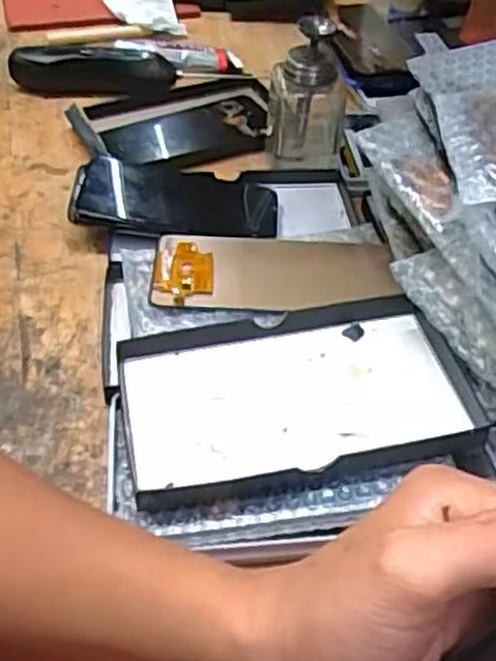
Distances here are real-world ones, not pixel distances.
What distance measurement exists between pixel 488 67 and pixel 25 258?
0.317 m

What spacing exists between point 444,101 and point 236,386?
190mm

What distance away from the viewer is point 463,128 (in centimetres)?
39.2

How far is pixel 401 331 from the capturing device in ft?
1.523

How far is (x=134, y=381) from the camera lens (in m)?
0.439

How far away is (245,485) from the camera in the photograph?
38.1cm

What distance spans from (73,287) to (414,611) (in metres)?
0.335

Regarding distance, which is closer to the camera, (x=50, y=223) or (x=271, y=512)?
(x=271, y=512)

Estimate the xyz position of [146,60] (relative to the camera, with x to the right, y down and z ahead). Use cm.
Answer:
(-8.8, -23.4, 66.2)

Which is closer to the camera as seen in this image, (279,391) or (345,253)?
(279,391)

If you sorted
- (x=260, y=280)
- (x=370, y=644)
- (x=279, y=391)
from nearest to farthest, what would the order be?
(x=370, y=644)
(x=279, y=391)
(x=260, y=280)

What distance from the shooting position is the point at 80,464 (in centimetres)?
42.4

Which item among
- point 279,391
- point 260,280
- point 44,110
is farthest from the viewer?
point 44,110

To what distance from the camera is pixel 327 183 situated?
599 mm

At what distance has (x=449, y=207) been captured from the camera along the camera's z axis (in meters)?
0.416

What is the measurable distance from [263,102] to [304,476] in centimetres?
39.4

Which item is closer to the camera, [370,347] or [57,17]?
[370,347]

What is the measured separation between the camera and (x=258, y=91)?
677 millimetres

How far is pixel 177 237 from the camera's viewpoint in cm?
51.3

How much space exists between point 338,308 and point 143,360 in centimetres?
11.7

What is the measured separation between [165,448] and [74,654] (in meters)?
0.122

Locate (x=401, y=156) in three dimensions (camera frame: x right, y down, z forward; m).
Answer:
(0.086, -0.098, 0.437)

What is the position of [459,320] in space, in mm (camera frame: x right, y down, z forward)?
(110, -6, 410)
